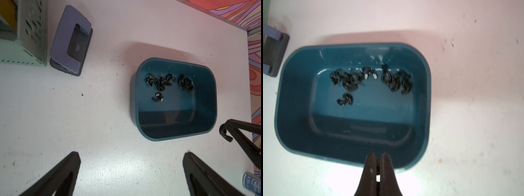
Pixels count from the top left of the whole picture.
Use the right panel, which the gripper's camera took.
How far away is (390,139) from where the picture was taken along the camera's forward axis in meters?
0.211

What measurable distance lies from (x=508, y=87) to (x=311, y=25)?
42.5 cm

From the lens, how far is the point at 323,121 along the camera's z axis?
0.225 meters

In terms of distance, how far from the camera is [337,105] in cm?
22.6

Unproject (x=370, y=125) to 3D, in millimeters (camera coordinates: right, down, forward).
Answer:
(-46, 51, 216)

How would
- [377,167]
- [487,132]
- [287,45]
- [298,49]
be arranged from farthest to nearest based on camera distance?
[287,45] > [487,132] > [298,49] > [377,167]

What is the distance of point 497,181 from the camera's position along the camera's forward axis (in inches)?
7.70

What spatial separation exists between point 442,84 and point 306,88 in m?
0.276

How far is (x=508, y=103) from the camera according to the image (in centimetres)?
20.5

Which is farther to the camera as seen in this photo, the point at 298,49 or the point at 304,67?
the point at 304,67

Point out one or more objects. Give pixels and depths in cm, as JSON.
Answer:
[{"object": "loose nuts", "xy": [367, 70], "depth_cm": 22.3}]

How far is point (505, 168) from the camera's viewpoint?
196mm

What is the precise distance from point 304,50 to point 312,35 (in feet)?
0.331

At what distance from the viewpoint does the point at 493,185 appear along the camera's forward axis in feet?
0.640

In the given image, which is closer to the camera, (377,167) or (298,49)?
(377,167)

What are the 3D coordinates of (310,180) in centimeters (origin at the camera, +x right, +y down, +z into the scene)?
(-18.1, 16.7, 21.7)

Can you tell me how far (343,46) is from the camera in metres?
0.168

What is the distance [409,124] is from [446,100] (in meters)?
0.078
